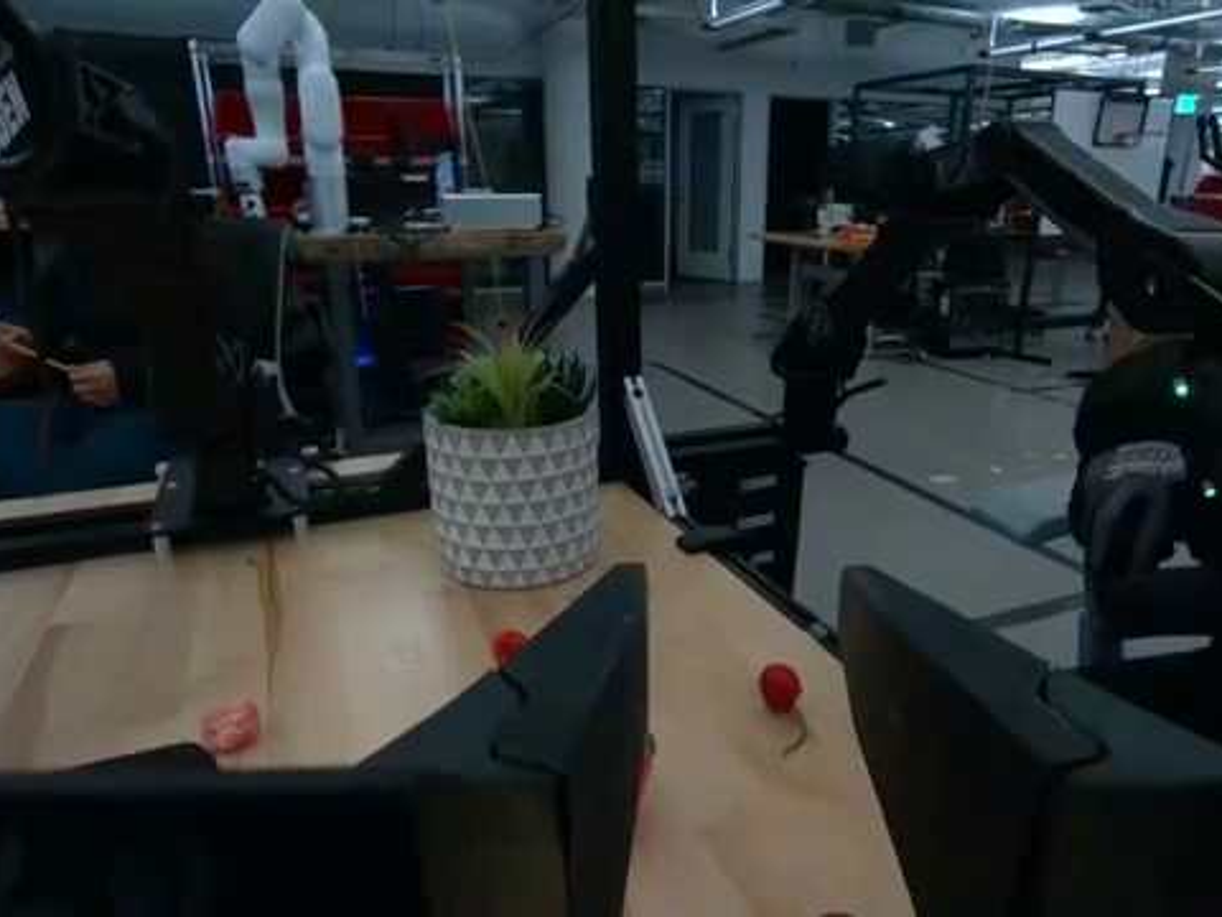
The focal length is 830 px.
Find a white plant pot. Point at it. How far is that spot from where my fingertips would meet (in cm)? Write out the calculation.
Where the fingertips would meet: at (746, 610), depth ≈ 11.0 cm
White plant pot: at (507, 475), depth ≈ 59.5 cm
Ahead = object depth − fingertip depth = 59.5 − 11.0 = 48.5 cm
Right of the fingertips ≈ -12.7 cm
Down from the fingertips ≈ -1.3 cm
Straight-line distance = √(ahead² + right² + down²) = √(48.5² + (-12.7)² + (-1.3)²) = 50.2 cm
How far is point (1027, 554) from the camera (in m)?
2.622
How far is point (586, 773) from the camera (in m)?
0.066
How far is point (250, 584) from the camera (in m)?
0.634
